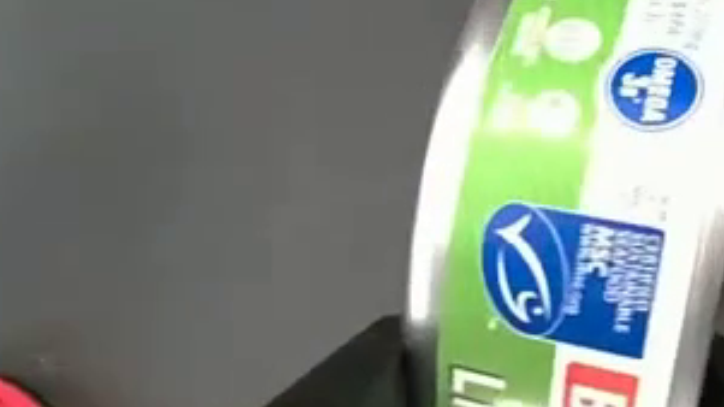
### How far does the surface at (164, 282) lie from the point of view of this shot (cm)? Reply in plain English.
I'd estimate 24.4 centimeters.

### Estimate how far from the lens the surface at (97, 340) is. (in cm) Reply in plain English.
Depth: 26.8 centimeters.

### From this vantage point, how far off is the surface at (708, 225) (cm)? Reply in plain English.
It's about 7.2 centimeters away.

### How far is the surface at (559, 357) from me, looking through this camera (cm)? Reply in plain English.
Its depth is about 8.0 centimeters.

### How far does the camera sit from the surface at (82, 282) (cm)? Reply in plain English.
Around 26.5 centimeters.

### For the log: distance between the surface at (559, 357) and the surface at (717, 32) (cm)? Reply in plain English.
Straight line: 3.8 centimeters.

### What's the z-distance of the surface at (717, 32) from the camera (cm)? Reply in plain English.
7.7 centimeters or so.

